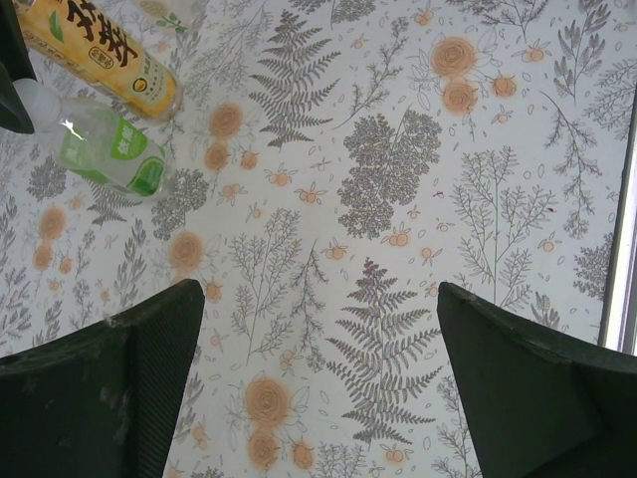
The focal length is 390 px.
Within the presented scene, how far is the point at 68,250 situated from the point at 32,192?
0.335 ft

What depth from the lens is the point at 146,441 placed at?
0.324 ft

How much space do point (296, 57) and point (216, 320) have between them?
285 mm

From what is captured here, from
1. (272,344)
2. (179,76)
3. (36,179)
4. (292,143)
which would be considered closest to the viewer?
(272,344)

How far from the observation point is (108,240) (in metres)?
0.442

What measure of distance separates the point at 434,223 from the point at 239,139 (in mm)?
218

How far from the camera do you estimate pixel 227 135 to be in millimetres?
419

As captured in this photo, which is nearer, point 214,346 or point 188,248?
point 214,346

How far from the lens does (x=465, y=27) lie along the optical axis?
0.365 m

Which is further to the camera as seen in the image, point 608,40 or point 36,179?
point 36,179

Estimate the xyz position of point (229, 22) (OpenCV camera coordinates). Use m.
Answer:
(-0.097, -0.248, 0.442)

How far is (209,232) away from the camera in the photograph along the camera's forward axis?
40.7cm

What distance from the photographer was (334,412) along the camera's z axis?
1.128 ft

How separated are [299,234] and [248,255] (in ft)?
0.185

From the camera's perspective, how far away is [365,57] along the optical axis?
0.388 meters

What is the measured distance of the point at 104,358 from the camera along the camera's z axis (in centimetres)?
8.0

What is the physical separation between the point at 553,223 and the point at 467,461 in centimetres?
20.5

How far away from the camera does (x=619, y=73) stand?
322 mm

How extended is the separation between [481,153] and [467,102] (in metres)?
0.051

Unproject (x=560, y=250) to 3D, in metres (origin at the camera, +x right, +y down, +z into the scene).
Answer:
(0.200, 0.009, 0.314)

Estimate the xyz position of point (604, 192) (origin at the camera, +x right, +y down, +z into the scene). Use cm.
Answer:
(23.4, -3.8, 31.2)

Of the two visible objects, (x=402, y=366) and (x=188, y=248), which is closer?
(x=402, y=366)

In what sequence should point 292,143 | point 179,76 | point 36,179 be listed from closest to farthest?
1. point 292,143
2. point 179,76
3. point 36,179
